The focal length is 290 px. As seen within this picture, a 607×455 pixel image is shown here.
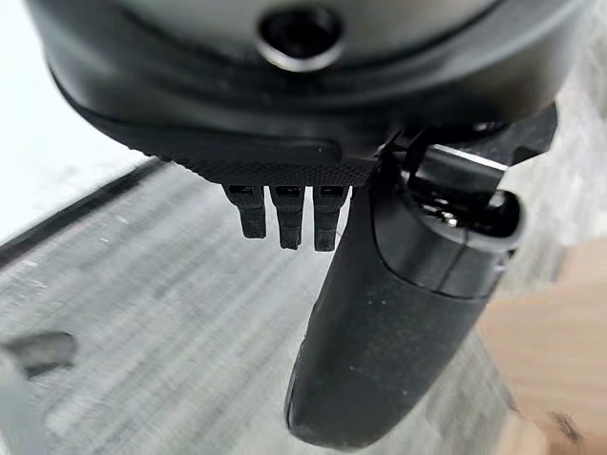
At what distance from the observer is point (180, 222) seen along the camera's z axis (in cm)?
63.8

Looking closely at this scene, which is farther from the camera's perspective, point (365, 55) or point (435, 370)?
point (435, 370)

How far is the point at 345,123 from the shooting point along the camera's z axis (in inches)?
2.01

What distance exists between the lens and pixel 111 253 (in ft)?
1.861

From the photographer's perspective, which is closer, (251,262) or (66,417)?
(66,417)

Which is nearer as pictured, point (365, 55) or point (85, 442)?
point (365, 55)

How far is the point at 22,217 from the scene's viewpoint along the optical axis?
1.708ft

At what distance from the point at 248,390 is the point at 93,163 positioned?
0.536 m

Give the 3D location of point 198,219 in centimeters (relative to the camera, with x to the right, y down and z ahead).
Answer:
(-23.2, -1.6, 65.4)

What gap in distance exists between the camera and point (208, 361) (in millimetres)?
572

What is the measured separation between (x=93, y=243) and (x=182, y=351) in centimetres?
26.2

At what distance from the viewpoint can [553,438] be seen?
0.751 m

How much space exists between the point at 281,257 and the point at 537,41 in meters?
0.681

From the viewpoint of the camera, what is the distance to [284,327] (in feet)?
2.156

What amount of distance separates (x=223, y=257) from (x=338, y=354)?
0.611 meters

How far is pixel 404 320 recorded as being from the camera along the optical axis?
6.0 cm

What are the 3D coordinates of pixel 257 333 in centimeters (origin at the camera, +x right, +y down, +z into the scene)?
(-10.1, 23.1, 62.9)

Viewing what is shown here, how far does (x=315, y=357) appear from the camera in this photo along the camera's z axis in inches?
2.98

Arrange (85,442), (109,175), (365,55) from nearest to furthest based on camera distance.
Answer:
(365,55) → (85,442) → (109,175)

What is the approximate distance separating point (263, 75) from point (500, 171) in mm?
45

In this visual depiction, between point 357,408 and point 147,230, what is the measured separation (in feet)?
2.059

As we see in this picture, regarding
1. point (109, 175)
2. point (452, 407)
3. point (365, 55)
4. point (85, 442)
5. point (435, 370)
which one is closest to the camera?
point (365, 55)

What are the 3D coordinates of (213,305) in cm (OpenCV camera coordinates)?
(-18.8, 16.4, 60.9)
